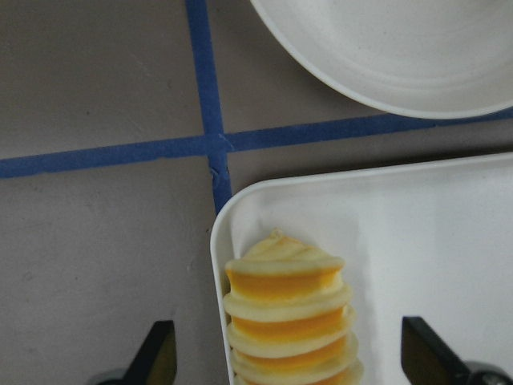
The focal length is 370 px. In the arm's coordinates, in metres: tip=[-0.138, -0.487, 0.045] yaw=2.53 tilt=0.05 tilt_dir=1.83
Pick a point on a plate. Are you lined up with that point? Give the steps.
Plate: pixel (434, 59)
Spot straight below the gripper: (283, 317)
Error right in the image ≈ 0.079 m
Error up in the image ≈ 0.117 m
Image right, in the arm's axes = (cos(yaw), sin(yaw)) = (cos(2.53), sin(2.53)) = (-0.819, 0.574)
Image up, in the arm's axes = (-sin(yaw), cos(yaw)) = (-0.574, -0.819)
Move = error right × image right + error up × image up = 0.079 × (-0.819, 0.574) + 0.117 × (-0.574, -0.819) = (-0.132, -0.050) m
Goal = tip + move = (-0.138, -0.487) + (-0.132, -0.050) = (-0.270, -0.537) m
Distance to move = √((-0.132)² + (-0.050)²) = 0.141 m
Lined up (within 0.02 m)? 0.141 ≥ 0.02, so no
